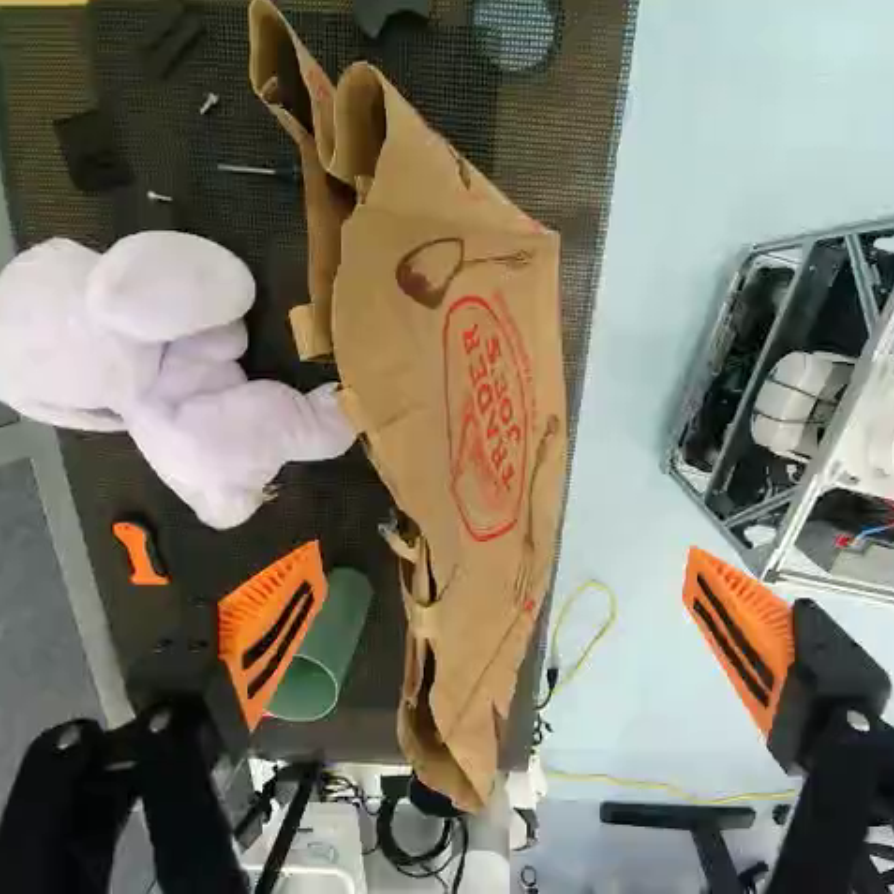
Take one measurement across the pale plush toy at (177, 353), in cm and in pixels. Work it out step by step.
True size: about 18.1 cm
Endpoints: (130, 434), (235, 257)
Size in the image = sqrt((235 - 130)^2 + (434 - 257)^2) = 206 px
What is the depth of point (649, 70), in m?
0.929
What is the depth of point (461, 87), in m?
0.421
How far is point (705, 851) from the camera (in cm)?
153.8
